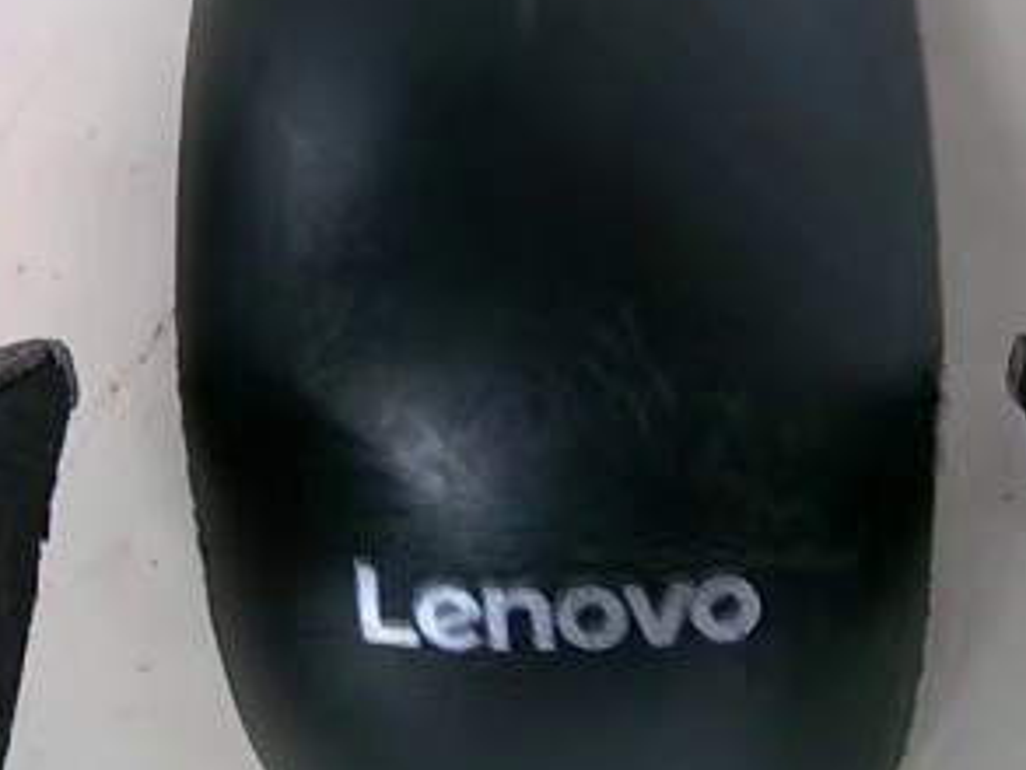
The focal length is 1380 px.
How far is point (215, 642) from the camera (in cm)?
11.7
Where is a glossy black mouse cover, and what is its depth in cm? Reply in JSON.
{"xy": [562, 236], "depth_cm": 9.8}
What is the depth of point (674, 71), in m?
0.10
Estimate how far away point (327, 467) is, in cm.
9.7
